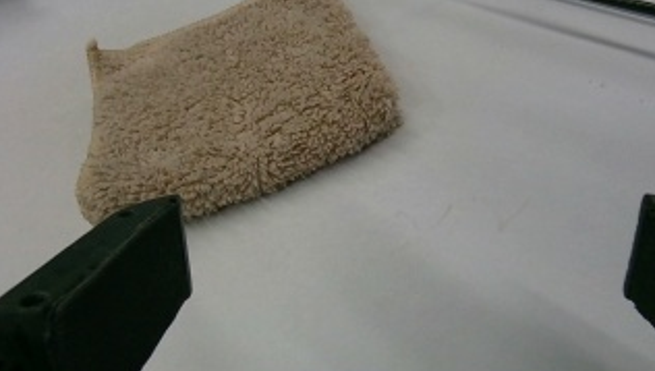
(1) In this image, is the spot at pixel (539, 328) over 0.05 m away from the camera?
Solution: yes
(2) Relative to the camera, is the spot at pixel (531, 202) nearer than the towel at (237, 102)?
Solution: yes
(3) Where along the depth axis is the spot at pixel (251, 46), counting from the camera? Give it in m. Roughly is fine.
Solution: about 0.22 m
